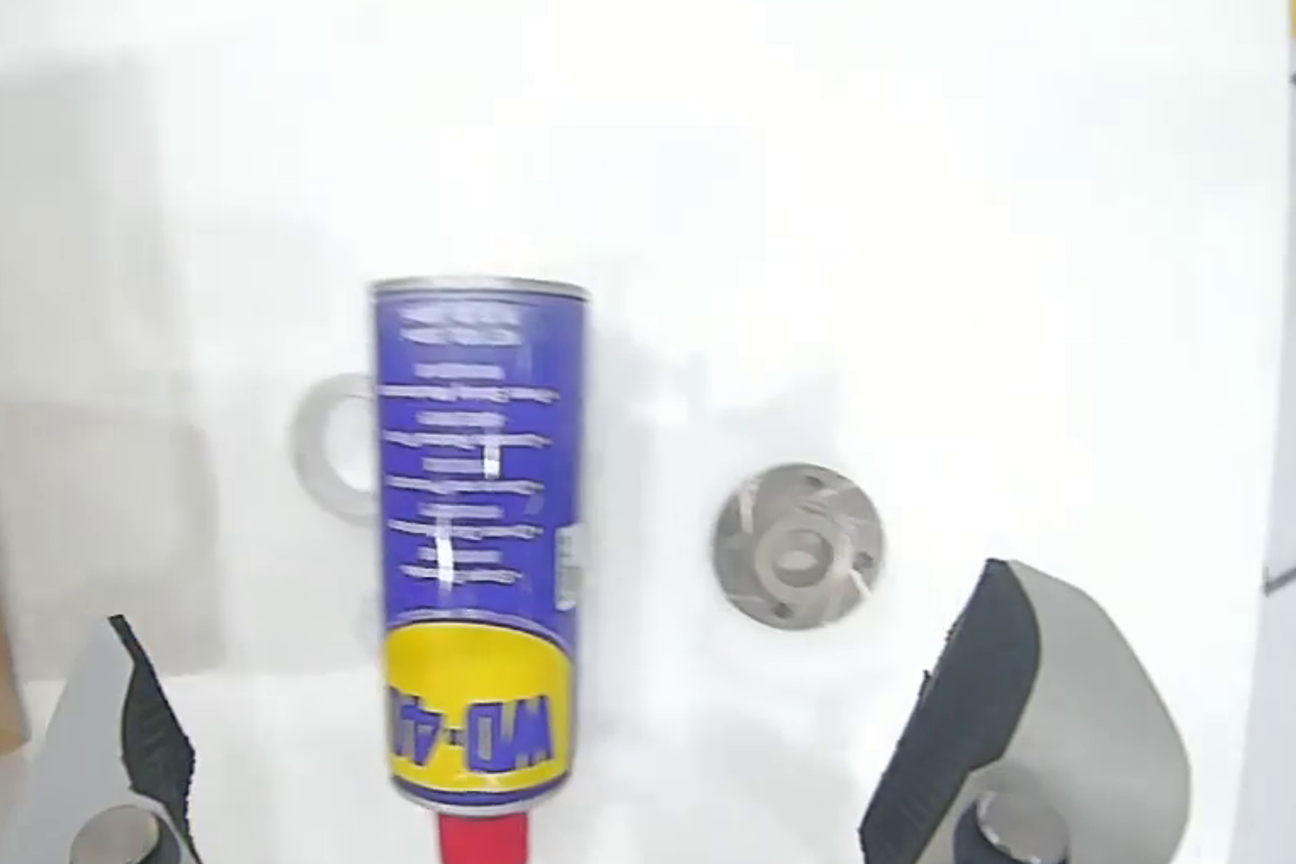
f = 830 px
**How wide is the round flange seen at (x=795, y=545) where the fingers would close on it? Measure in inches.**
2.2 inches

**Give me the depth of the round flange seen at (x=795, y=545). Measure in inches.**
10.5 inches

